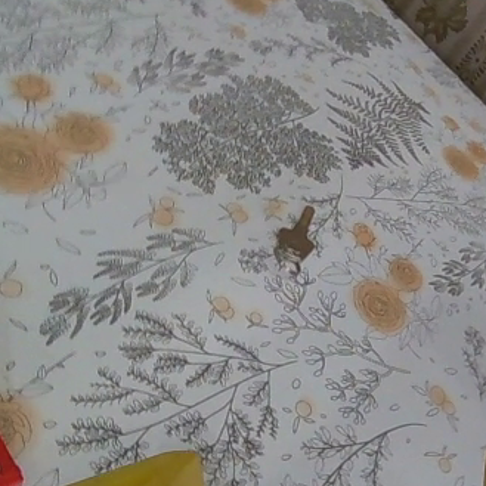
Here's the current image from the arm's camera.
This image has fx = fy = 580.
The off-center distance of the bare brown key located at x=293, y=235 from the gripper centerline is 26 millimeters left.
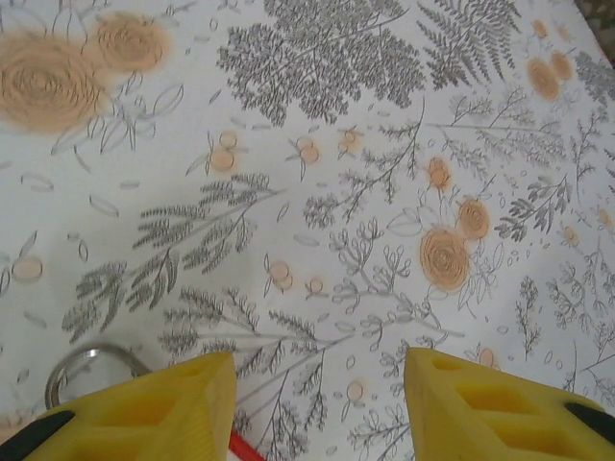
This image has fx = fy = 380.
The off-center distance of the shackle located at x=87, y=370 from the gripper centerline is 85 millimeters left.
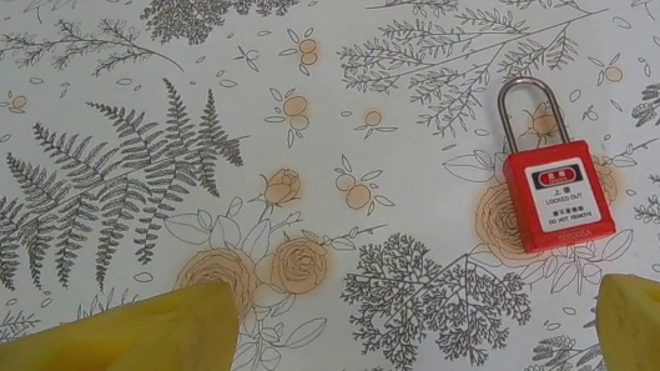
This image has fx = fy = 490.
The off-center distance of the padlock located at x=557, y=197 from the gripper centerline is 67 millimeters right.
